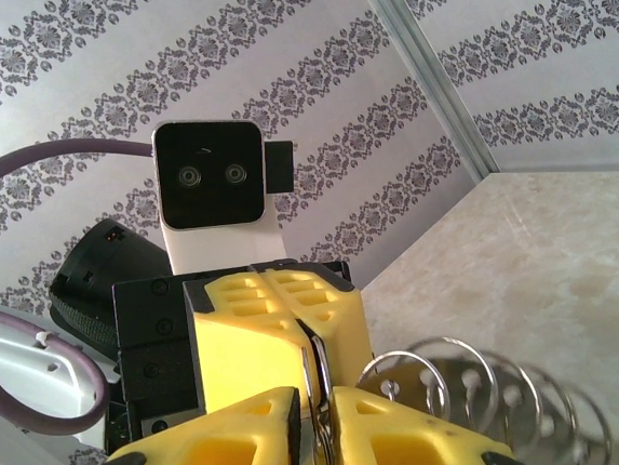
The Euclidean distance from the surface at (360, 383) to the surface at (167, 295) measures 8.8 cm.
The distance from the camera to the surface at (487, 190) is 75.9 cm.
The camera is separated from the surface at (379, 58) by 77.4 cm.
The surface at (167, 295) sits 16.4 cm from the camera.
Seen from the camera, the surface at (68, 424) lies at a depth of 22.2 cm.
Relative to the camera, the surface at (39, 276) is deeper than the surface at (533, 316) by 19.5 cm.
